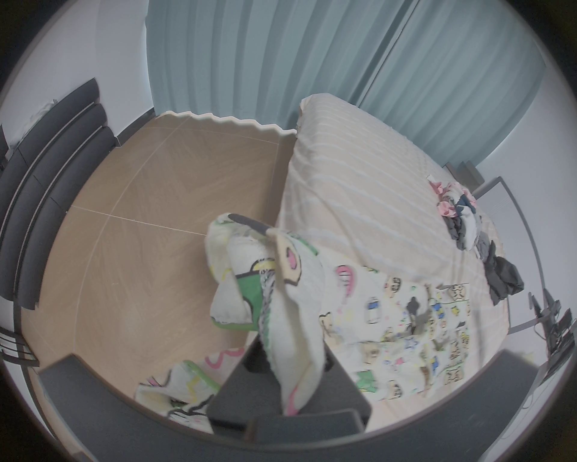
Question: Tell me: the point at x=335, y=235 or the point at x=168, y=324, which is nearer the camera?
Answer: The point at x=335, y=235.

Question: Please report the distance between the lens and the point at x=363, y=159.
Answer: 42.1 centimeters.

Question: What depth does the camera see the point at x=324, y=230 at?
Answer: 26.3 centimeters.

Question: How far does the camera sit from the point at x=302, y=203?
Answer: 32.1 centimeters.

Question: Give me the range from the camera to the point at x=337, y=197.
Answer: 30.5 centimeters.

